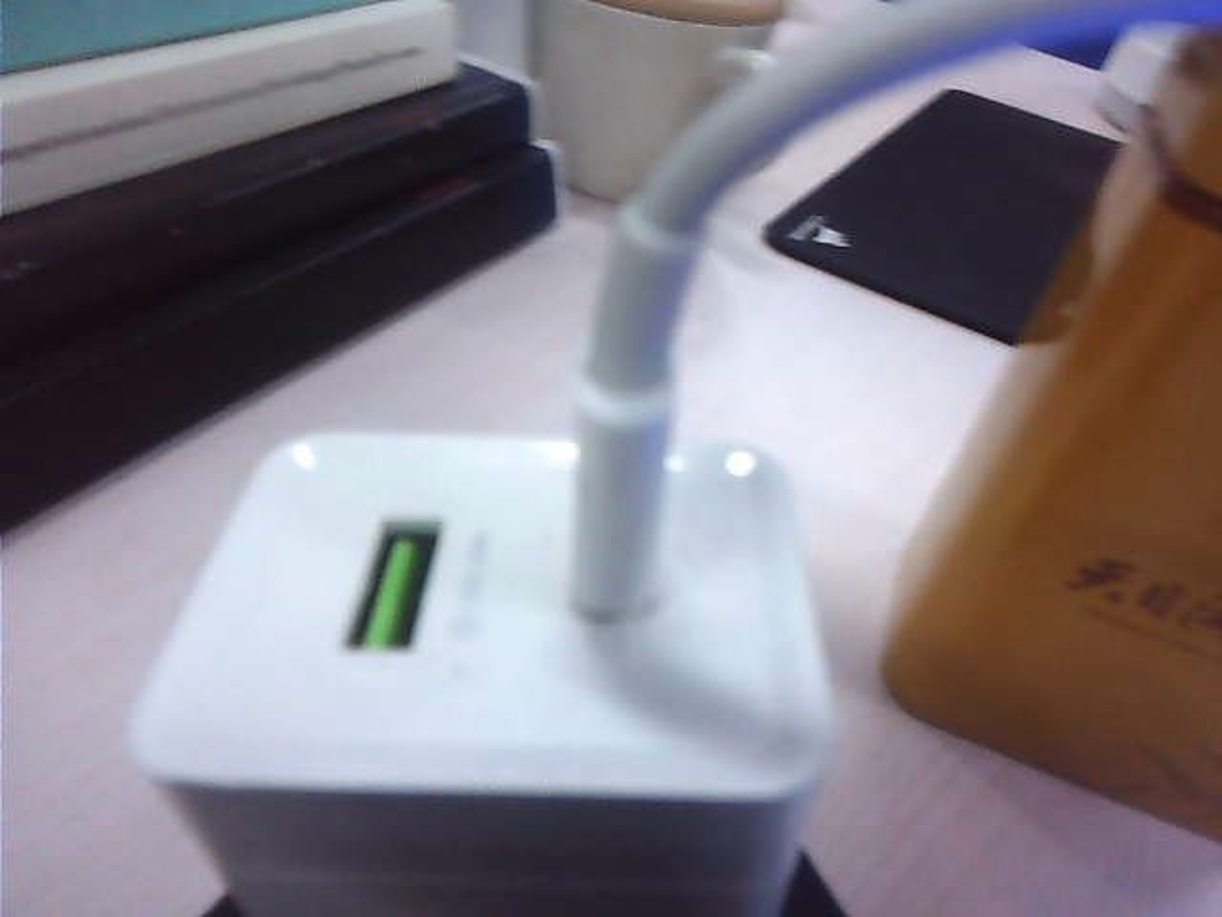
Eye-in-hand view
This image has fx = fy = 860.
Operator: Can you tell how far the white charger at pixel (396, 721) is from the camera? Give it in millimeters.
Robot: 65
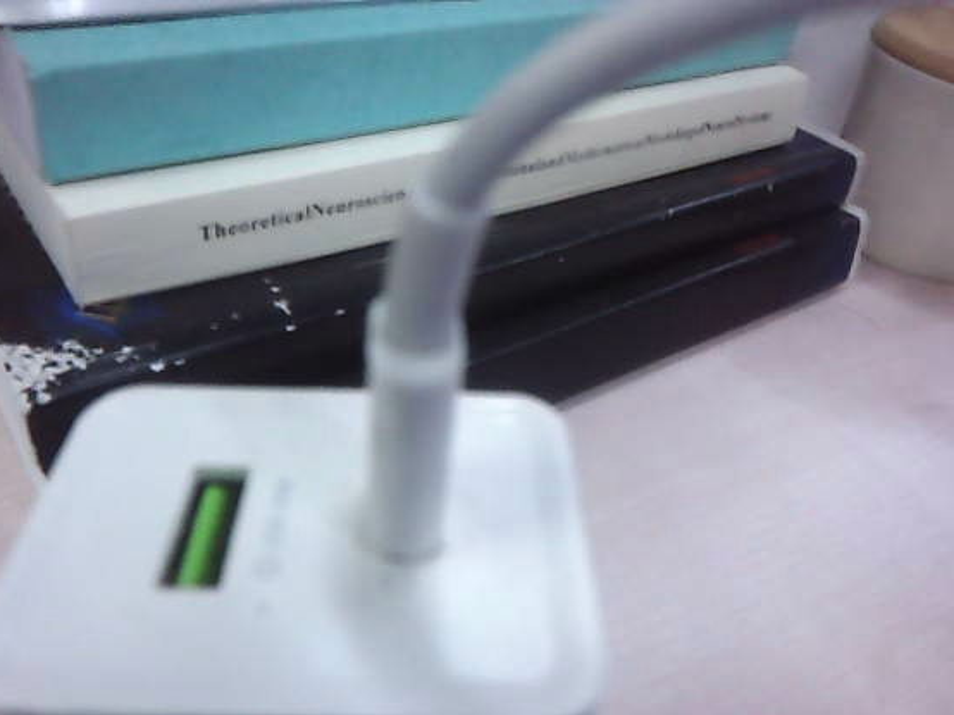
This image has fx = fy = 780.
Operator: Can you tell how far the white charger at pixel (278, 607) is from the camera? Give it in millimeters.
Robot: 67
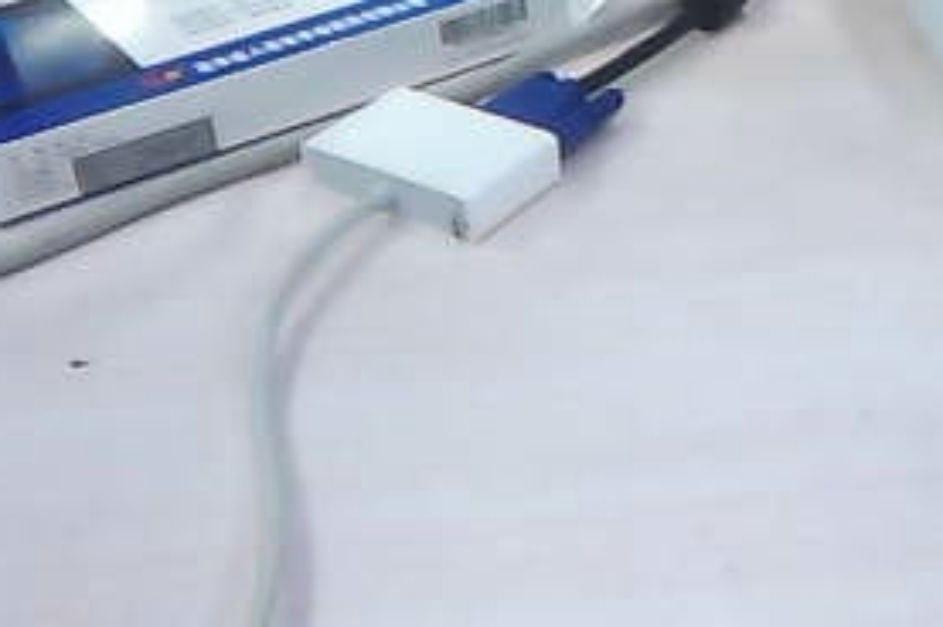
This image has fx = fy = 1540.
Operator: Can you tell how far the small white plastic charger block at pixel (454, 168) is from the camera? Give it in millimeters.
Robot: 411
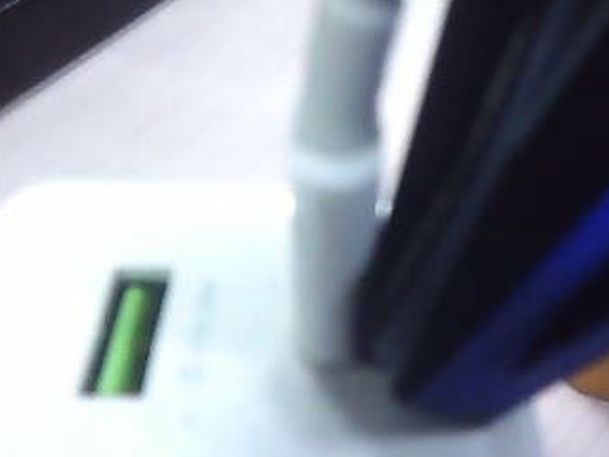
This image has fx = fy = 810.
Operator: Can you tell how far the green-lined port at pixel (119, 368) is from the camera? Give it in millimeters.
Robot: 72
